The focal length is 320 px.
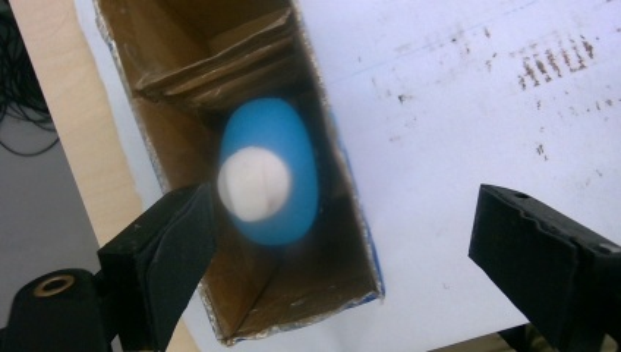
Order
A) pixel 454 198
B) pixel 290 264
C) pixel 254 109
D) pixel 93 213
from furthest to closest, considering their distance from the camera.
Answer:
1. pixel 93 213
2. pixel 454 198
3. pixel 290 264
4. pixel 254 109

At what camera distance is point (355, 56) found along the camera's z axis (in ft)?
1.064

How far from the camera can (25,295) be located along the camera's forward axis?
0.056 meters

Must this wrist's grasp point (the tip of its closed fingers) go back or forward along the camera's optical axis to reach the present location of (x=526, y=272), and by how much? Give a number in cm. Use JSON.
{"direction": "back", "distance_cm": 3.9}

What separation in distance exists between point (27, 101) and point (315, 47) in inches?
49.56

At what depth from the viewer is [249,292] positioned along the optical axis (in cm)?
22.7

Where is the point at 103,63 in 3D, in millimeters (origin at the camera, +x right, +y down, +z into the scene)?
(-239, -130, 363)

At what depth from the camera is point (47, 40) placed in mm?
381

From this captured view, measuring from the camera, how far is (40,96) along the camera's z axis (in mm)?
1088

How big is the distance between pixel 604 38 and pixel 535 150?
0.120 metres

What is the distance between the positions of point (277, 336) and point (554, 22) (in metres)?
0.424

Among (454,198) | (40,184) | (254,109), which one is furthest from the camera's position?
(40,184)

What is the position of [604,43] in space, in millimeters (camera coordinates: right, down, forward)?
(279, -127, 301)

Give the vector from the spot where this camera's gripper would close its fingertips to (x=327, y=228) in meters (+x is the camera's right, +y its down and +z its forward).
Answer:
(0.007, 0.045, 0.214)

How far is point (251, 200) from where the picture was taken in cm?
13.4

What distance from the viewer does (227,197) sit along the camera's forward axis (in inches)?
5.43

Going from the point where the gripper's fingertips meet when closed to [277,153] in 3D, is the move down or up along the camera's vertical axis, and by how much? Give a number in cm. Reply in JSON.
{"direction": "up", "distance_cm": 1.9}

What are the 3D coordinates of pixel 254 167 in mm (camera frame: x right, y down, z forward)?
(-24, -4, 137)

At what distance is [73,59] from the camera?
377 mm

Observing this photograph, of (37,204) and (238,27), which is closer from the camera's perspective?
(238,27)

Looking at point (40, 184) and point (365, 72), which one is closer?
point (365, 72)

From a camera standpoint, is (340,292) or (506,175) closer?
(340,292)

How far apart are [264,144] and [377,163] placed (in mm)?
192

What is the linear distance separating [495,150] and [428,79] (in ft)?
0.318

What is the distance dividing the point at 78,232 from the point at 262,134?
4.106 ft

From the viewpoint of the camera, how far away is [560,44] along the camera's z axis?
0.305 metres

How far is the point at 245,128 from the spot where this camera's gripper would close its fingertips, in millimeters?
77
